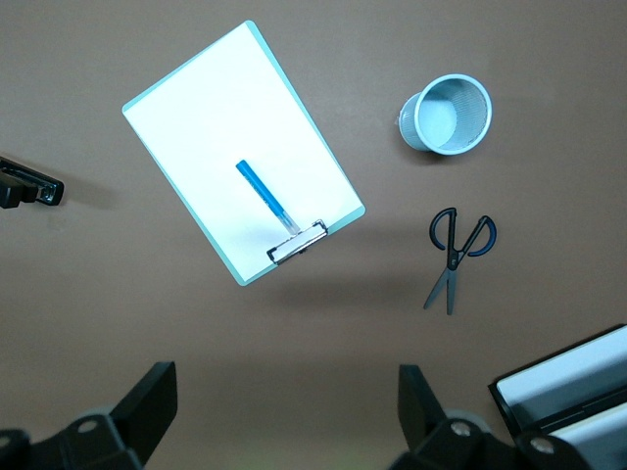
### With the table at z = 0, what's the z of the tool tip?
15.9 inches

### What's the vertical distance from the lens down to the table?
21.8 inches

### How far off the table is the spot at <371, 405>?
0.0 inches

